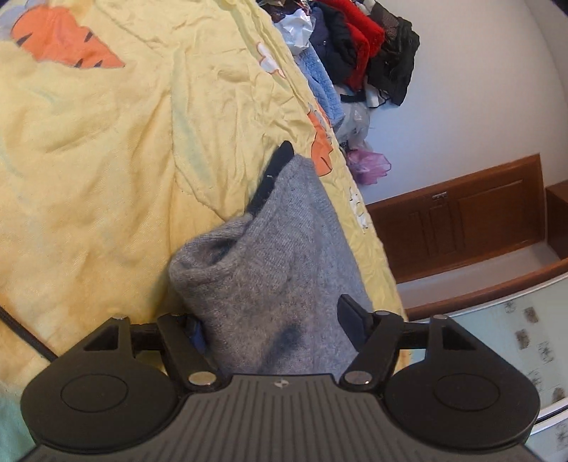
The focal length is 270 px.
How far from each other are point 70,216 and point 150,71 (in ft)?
0.372

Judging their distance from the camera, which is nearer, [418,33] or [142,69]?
[142,69]

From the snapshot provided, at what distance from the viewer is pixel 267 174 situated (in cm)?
22.5

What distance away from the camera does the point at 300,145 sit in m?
0.341

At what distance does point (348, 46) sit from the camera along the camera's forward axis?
1.150 meters

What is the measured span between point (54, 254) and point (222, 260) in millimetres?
83

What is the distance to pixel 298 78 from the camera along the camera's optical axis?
444 mm

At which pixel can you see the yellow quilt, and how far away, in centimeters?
(106, 160), 10.4 centimeters

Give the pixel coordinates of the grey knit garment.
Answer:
[269, 270]

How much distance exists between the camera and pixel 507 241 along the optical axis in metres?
1.936

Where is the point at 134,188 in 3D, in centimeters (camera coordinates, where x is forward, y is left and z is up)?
(11.8, 7.4, 2.4)

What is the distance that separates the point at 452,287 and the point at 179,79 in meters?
2.681

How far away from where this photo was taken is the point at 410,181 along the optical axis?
2100 mm

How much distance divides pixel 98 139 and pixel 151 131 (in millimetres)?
38

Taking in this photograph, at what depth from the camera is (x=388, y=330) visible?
8.6 centimetres

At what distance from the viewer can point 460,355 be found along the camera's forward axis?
0.198 ft

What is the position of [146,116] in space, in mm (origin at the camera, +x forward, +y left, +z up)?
(130, 79, 70)

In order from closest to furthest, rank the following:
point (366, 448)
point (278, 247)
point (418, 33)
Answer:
point (366, 448), point (278, 247), point (418, 33)
